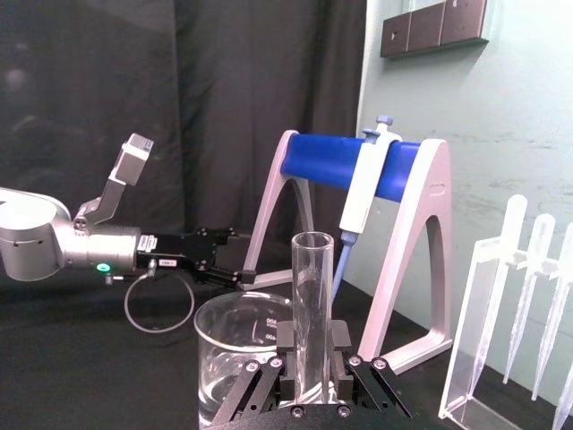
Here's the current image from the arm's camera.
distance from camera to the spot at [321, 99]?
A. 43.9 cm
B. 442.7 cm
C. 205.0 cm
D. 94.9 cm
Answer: D
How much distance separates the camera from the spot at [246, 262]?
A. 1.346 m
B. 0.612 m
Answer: B
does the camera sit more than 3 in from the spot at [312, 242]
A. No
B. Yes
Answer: B
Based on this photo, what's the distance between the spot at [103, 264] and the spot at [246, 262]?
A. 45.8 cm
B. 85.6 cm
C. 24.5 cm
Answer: C
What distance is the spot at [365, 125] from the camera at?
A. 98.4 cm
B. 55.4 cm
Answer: A
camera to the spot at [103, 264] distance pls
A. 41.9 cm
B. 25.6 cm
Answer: A
